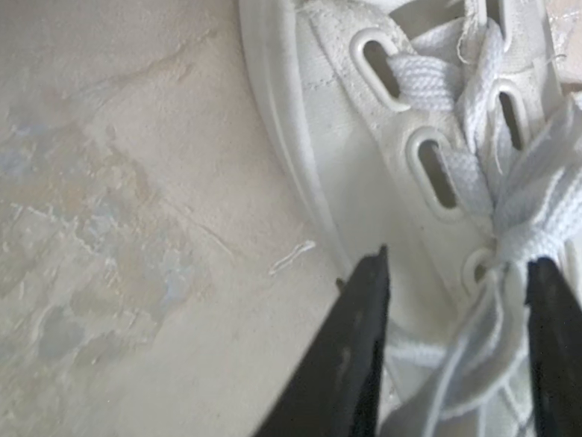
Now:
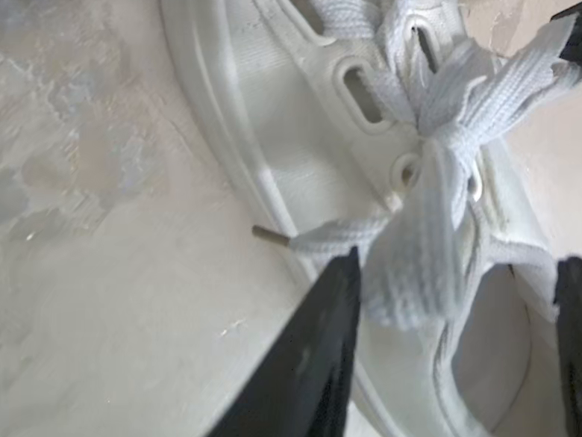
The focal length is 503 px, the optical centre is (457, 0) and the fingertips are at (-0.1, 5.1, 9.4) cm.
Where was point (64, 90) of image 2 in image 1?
[89, 223]
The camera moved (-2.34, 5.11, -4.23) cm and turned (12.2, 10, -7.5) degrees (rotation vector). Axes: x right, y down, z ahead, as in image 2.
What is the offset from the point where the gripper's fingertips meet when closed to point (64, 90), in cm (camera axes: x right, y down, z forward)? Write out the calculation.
Same point in image 1: (89, 223)
Lens distortion: small
Corrected for the turn = (89, 223) rotated by (-12.2, -10, 7.5) degrees = (-180, 349)
Disparity in y = 349 - 90 = 259 px
Pixels from centre = 349 - 0 = 349 px
Depth = (focal length * move down - pixels from centre * move ahead) / disparity = (503 * 5.11 - 349 * (-4.23)) / 259 = (2570.33 - (-1476.27)) / 259 = 4046.6 / 259 = 15.6 cm
Right of the camera: about -12.2 cm
Down from the camera: about 2.6 cm
Offset = (right, down, depth) - fingertips = (-12.2, 2.6, 15.6) - (-0.1, 5.1, 9.4) = (-12.1, -2.5, 6.2) cm
Between the fingers? no
